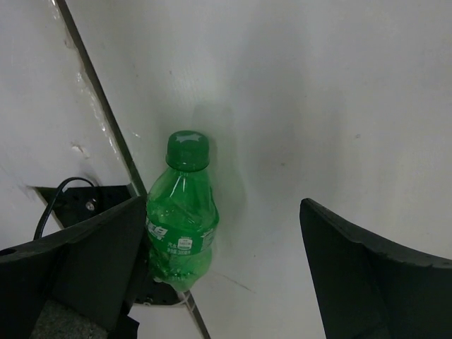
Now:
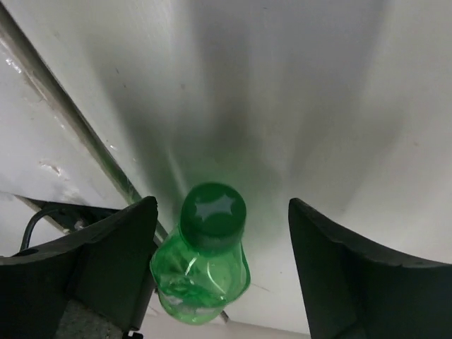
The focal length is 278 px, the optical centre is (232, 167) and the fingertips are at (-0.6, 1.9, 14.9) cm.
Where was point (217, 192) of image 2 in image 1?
[189, 130]
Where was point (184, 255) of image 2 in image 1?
[169, 181]
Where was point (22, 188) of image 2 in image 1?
[54, 173]
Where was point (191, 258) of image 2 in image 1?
[175, 179]
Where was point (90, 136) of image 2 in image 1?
[108, 114]
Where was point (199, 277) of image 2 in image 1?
[178, 196]
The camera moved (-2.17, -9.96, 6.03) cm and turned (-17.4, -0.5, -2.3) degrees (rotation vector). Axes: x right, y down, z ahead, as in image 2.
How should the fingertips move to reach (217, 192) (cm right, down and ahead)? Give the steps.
In image 1: (189, 130)
Lens distortion: small
With the camera's turn undone = (189, 130) rotated by (17.4, 0.5, 2.3) degrees = (191, 36)
Parallax in y = 36 − 192 = -156 px
Pixels from centre = 36 − 167 = -131 px
Depth = (focal length × move down − pixels from centre × move ahead) / parallax = (278 × (-9.96) − (-131) × 6.03) / (-156) = (-2768.88 − (-789.93)) / (-156) = -1978.95 / (-156) = 12.7 cm
Right of the camera = (x − centre x) × depth / focal length = (217 − 232) × 12.7 / 278 = -0.7 cm
Down from the camera = (y − centre y) × depth / focal length = (192 − 167) × 12.7 / 278 = 1.1 cm
Offset = (right, down, depth) − fingertips = (-0.7, 1.1, 12.7) − (-0.6, 1.9, 14.9) = (-0.1, -0.8, -2.2) cm
Would closing now pinch that exact spot? no
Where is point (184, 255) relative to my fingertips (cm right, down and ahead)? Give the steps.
In image 1: (169, 181)
Lens distortion: small
With the camera's turn undone = (169, 181) rotated by (17.4, 0.5, 2.3) degrees = (171, 92)
Parallax in y = 92 − 255 = -163 px
Pixels from centre = 92 − 167 = -75 px
Depth = (focal length × move down − pixels from centre × move ahead) / parallax = (278 × (-9.96) − (-75) × 6.03) / (-163) = (-2768.88 − (-452.25)) / (-163) = -2316.63 / (-163) = 14.2 cm
Right of the camera = (x − centre x) × depth / focal length = (184 − 232) × 14.2 / 278 = -2.5 cm
Down from the camera = (y − centre y) × depth / focal length = (255 − 167) × 14.2 / 278 = 4.5 cm
Offset = (right, down, depth) − fingertips = (-2.5, 4.5, 14.2) − (-0.6, 1.9, 14.9) = (-1.9, 2.6, -0.7) cm
Would closing now pinch that exact spot? maybe
